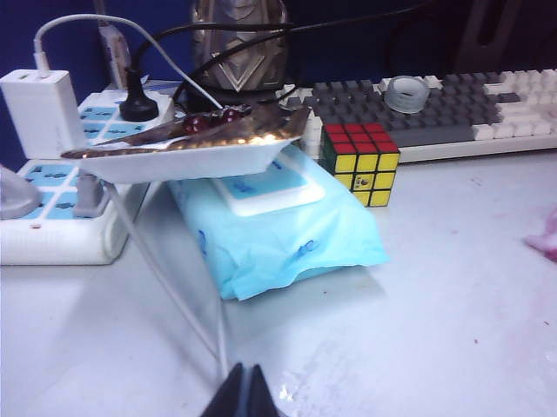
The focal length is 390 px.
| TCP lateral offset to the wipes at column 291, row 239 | Right: 1 centimeter. |
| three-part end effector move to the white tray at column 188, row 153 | Left: 4 centimeters; up: 0 centimeters; forward: 13 centimeters. |
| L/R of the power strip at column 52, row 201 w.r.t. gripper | Left. |
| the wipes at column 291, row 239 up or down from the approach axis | For pointing at the wipes at column 291, row 239, the required vertical shift in the gripper's frame is down. |
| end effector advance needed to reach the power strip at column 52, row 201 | 20 centimeters. |
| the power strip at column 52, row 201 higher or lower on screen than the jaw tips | Higher. |
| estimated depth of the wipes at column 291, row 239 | 25 centimeters. |
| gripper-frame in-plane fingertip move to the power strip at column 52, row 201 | It's 17 centimeters left and 6 centimeters down in the gripper's frame. |
